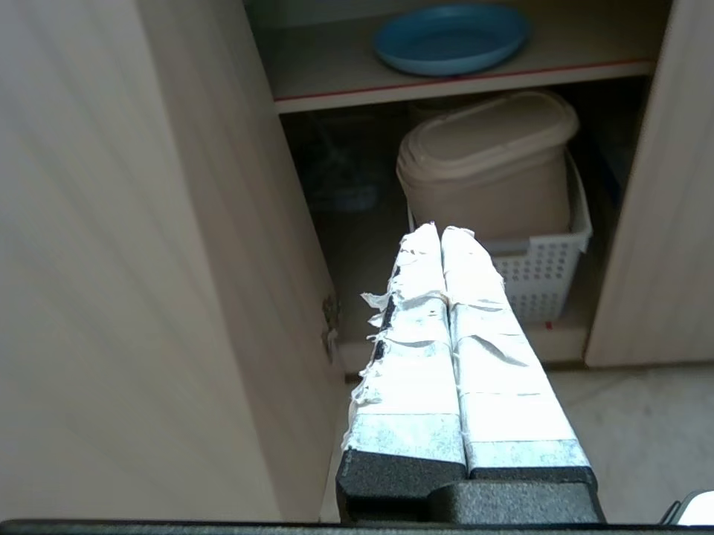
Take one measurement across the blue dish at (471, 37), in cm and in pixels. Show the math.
Physical span ≈ 19.4 cm
Edges: (376, 48), (529, 31)
Span in the image = sqrt((529 - 376)^2 + (48 - 31)^2) = 154 px
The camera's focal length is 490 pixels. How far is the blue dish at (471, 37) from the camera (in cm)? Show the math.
Depth = focal length * physical span / span in the image = 490 * 19.4 / 154 = 61.7 cm
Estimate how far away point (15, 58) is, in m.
0.245
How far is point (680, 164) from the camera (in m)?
0.516
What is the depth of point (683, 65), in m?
0.439
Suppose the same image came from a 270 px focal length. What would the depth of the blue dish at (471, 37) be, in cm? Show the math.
Depth = focal length * physical span / span in the image = 270 * 19.4 / 154 = 34.0 cm
